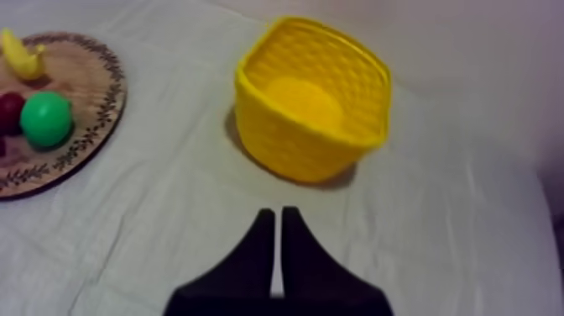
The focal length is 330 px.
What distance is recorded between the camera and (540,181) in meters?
0.60

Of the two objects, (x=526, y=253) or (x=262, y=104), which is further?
(x=526, y=253)

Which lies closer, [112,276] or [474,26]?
[112,276]

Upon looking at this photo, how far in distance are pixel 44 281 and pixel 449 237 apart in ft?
1.57

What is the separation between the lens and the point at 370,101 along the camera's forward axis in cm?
41.8

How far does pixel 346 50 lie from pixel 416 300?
1.113 ft

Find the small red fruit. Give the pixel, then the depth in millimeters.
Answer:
[11,111], 263 millimeters

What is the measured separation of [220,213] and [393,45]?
0.45 metres

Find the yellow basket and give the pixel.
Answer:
[289,143]

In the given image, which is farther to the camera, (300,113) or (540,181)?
(540,181)

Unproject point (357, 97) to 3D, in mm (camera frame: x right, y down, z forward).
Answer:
(93, -86, 445)

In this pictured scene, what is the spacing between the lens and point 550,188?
0.64 metres

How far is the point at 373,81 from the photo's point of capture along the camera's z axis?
0.42 m

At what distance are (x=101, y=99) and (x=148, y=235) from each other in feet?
0.60

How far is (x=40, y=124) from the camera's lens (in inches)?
10.33

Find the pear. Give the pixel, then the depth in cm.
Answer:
(46, 119), 26.5 cm

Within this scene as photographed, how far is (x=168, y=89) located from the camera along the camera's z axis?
0.40 meters

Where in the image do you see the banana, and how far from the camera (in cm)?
(21, 55), 29.8 cm

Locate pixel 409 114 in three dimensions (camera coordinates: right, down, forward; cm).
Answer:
(20.4, -7.7, 53.7)

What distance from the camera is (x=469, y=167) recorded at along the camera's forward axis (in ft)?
1.69

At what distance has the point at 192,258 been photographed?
28.4 cm

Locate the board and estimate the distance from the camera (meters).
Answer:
(101,108), 0.334 meters
